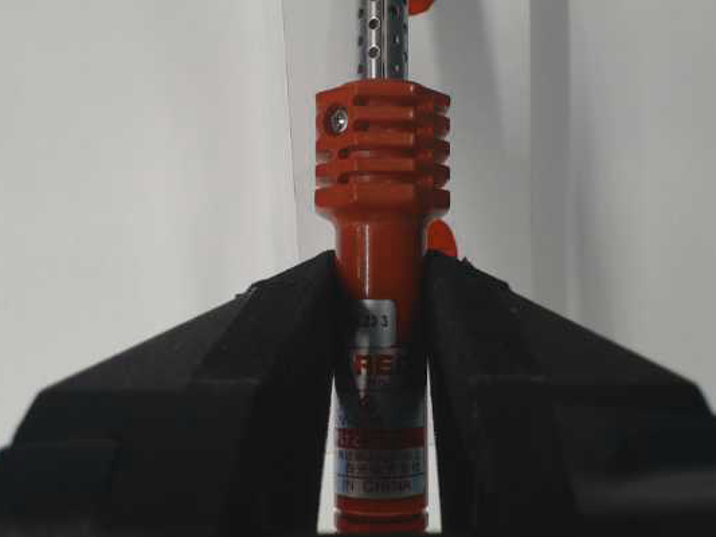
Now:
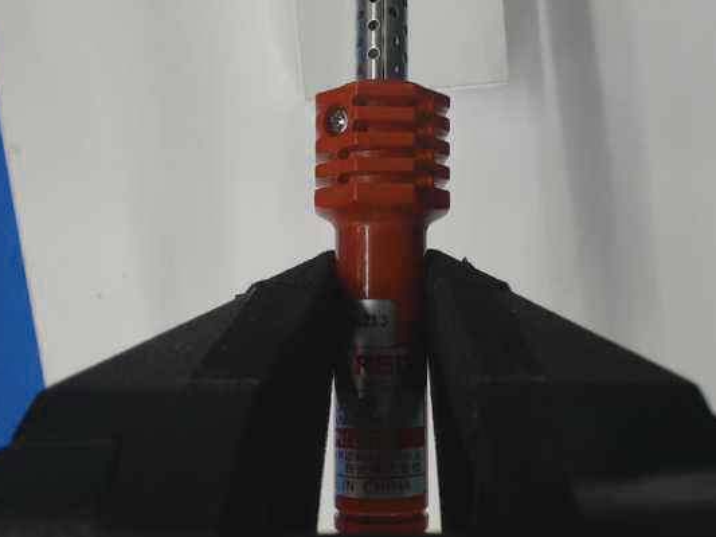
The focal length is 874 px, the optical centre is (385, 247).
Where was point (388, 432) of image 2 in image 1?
moved
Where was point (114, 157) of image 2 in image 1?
hidden
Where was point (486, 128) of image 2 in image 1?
hidden
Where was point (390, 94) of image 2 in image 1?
moved
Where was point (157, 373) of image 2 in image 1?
on the gripper
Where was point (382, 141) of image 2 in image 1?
moved
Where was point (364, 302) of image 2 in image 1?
moved
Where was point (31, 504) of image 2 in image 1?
on the gripper
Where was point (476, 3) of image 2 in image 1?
hidden
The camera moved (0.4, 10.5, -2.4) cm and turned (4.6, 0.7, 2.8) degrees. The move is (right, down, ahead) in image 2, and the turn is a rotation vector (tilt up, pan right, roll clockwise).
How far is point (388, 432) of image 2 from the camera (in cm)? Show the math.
Match in image 1: it moved, so can't triangulate
Estimated depth ~ 14.6 cm
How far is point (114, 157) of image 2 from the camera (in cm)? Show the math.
Match in image 1: hidden, so can't triangulate
Estimated depth ~ 24.3 cm
